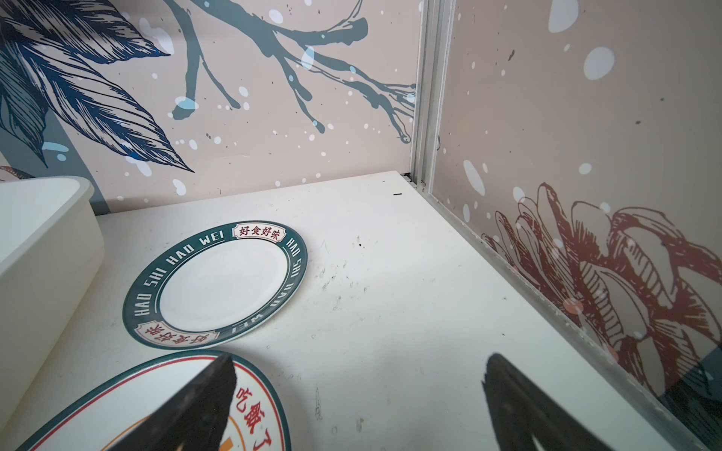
1. Distance from camera: which is greater, the spot at pixel [463, 154] or the spot at pixel [310, 156]?
The spot at pixel [310, 156], it's more distant.
2. What's the camera's distance to the spot at pixel [530, 212]?
It's about 31.0 cm away.
3. hey which is further back, the spot at pixel [322, 63] or the spot at pixel [392, 387]
The spot at pixel [322, 63] lies farther out.
4. how far away is the spot at pixel [315, 139] from the camera in this shot
About 47.3 cm.
